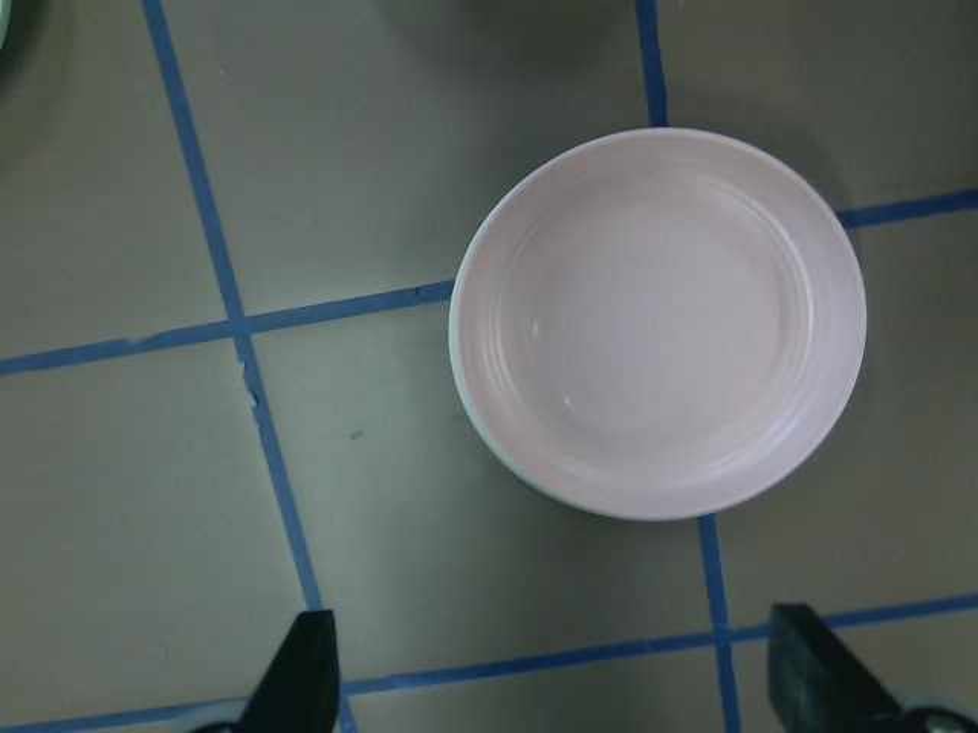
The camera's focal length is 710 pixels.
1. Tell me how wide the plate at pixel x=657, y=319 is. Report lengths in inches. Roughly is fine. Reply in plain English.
8 inches
